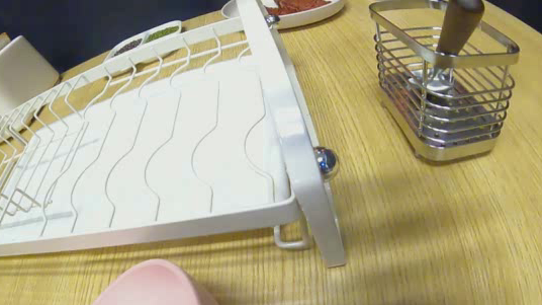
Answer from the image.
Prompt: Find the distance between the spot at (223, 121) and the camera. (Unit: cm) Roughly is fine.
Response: 30cm.

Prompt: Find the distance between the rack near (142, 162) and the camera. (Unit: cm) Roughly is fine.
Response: 29cm.

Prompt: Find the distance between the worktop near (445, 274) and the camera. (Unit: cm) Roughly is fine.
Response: 16cm.

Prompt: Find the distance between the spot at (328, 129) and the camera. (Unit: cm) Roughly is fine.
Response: 27cm.

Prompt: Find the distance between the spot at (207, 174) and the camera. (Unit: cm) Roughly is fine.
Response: 26cm.

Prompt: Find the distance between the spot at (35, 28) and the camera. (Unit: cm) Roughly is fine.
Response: 61cm.

